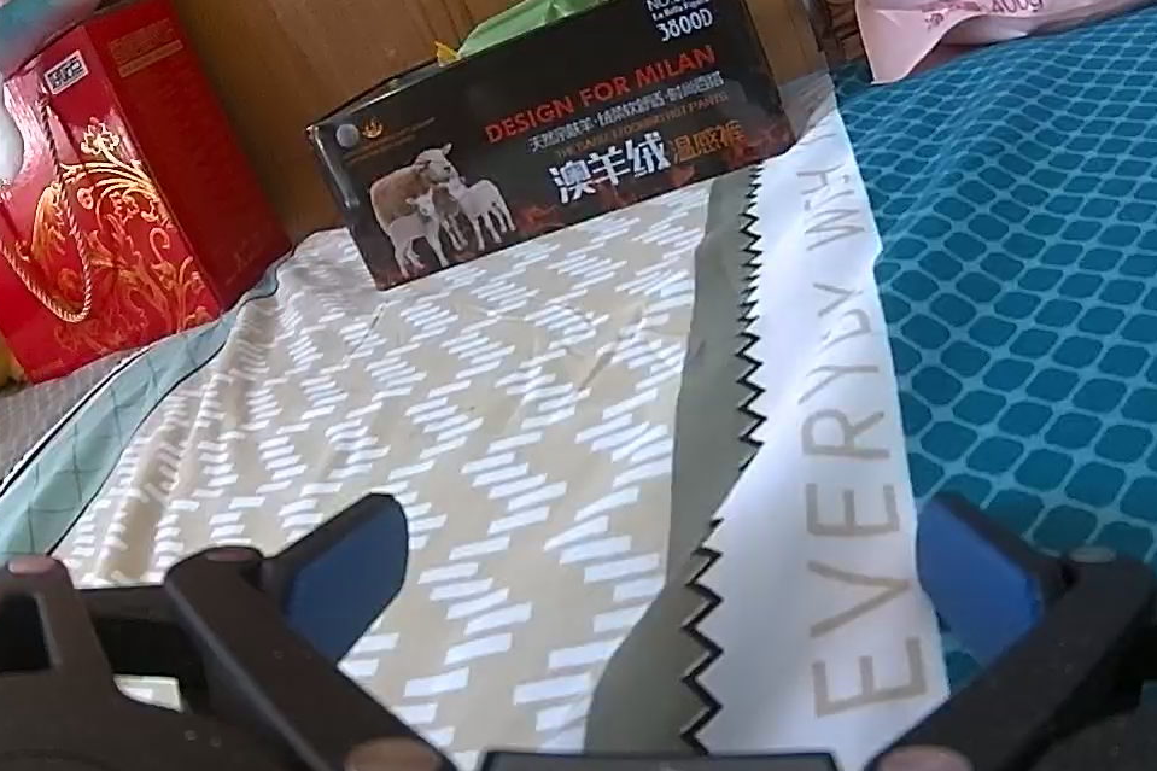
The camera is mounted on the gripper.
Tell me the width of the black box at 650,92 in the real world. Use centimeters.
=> 8.2 centimeters.
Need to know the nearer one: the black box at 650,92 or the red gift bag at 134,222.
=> The black box.
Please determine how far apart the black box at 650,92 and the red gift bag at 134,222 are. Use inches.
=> 12.8 inches.
